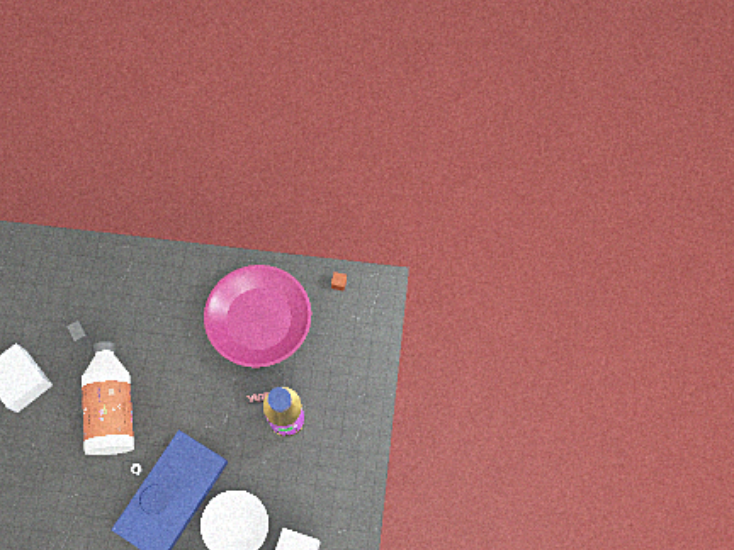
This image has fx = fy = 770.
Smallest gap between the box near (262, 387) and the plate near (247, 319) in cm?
approximately 1.3 cm
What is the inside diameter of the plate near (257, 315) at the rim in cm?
approximately 15.0 cm
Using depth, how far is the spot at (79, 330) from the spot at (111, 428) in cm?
approximately 17.3 cm
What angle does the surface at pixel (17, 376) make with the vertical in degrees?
approximately 90 degrees
